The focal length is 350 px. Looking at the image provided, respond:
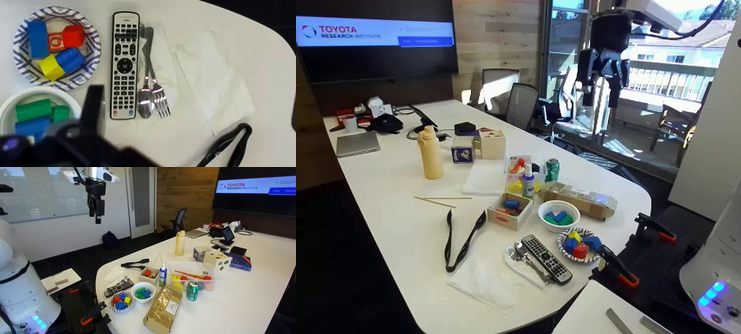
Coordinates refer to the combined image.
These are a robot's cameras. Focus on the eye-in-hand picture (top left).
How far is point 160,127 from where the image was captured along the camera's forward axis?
72.1cm

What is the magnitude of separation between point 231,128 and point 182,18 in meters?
0.260

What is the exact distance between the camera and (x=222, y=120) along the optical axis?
29.52 inches

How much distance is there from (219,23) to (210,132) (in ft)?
0.755

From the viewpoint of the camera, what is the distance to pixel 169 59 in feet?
2.261

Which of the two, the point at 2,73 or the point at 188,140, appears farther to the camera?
the point at 188,140

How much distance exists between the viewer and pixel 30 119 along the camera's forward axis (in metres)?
0.626

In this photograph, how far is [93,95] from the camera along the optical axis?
14.3 cm

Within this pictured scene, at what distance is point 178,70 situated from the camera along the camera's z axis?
0.700 meters

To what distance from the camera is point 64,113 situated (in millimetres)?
633

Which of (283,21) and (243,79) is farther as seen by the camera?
(283,21)

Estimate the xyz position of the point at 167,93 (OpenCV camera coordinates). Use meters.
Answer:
(0.038, 0.019, 0.701)

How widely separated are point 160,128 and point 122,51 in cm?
18.3

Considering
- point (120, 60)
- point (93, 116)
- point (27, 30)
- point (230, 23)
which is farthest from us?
point (230, 23)

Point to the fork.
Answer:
[160, 99]

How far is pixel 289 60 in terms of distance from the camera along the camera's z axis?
75.5cm

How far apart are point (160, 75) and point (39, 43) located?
240mm

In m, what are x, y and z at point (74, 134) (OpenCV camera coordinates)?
(-0.024, 0.017, 0.114)
